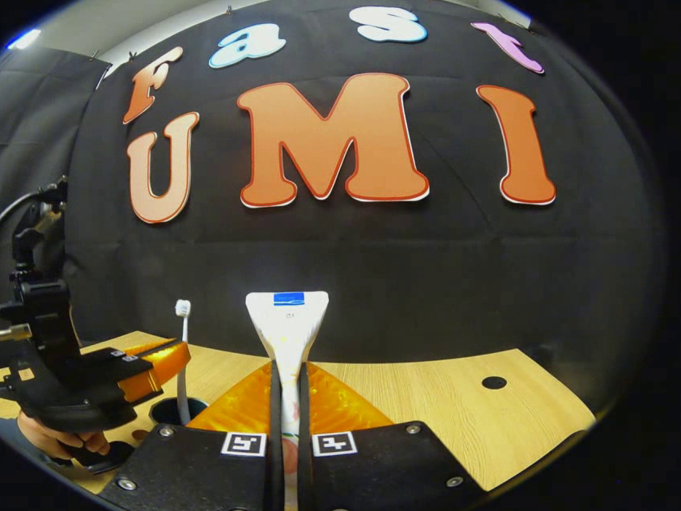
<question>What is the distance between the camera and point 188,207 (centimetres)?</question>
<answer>50 centimetres</answer>
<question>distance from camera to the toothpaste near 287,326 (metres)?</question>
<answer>0.14 metres</answer>
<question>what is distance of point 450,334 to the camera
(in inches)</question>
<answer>18 inches</answer>
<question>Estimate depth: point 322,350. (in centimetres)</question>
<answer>51 centimetres</answer>
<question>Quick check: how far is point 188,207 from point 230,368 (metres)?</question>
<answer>0.43 metres</answer>
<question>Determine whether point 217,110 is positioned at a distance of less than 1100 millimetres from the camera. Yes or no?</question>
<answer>Yes</answer>
